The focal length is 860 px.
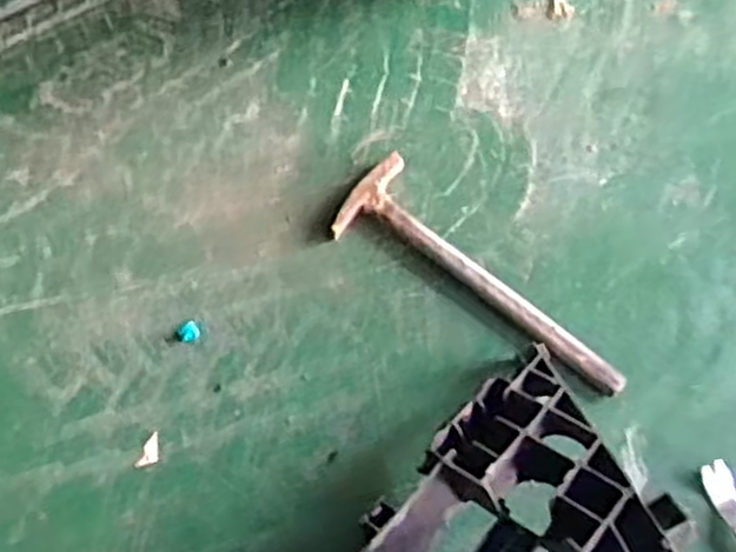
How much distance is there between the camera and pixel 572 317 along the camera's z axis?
2.608 feet

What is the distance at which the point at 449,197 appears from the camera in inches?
33.14

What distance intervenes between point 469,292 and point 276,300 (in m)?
0.18

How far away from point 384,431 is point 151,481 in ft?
0.67

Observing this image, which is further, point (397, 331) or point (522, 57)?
point (522, 57)

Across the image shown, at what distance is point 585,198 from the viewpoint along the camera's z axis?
2.748 feet

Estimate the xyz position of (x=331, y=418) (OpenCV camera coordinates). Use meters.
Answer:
(-0.032, 0.126, 0.763)

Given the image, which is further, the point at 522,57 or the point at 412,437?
the point at 522,57

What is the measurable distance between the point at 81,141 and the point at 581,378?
0.53 m

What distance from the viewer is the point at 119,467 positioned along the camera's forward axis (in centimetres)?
74.3

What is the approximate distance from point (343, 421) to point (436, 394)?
0.09 meters

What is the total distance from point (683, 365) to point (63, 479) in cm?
55.6

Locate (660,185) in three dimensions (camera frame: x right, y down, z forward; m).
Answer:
(0.286, -0.089, 0.843)

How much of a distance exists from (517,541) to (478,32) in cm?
52.8

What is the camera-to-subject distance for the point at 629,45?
906 millimetres

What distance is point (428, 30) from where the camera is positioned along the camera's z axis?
2.962 ft

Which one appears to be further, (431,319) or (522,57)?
(522,57)

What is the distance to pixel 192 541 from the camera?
0.72 meters

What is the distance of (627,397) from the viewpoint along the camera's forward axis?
2.514 ft

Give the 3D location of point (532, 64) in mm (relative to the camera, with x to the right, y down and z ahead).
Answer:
(171, -220, 892)

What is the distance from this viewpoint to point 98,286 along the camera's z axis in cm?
79.8
